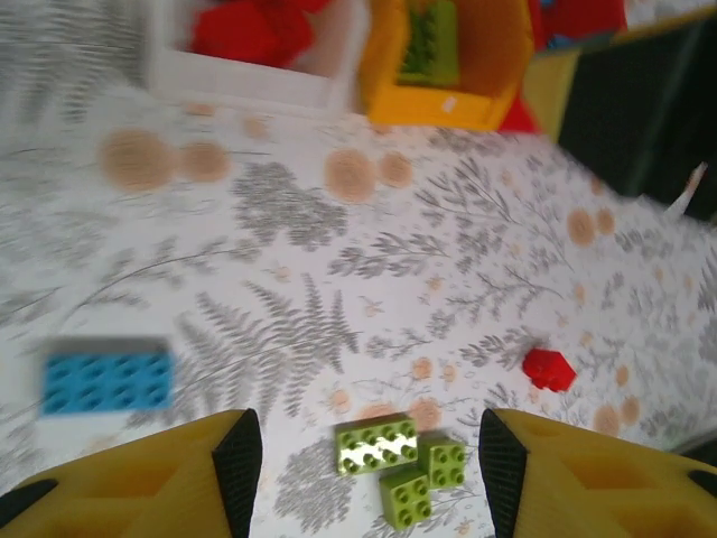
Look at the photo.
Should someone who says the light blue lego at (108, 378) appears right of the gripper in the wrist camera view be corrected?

Yes

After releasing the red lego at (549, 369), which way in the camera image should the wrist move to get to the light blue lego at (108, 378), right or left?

Left

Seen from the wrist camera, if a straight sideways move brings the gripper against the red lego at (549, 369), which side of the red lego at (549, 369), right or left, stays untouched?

Right

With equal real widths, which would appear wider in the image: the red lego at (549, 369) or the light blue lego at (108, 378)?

The light blue lego

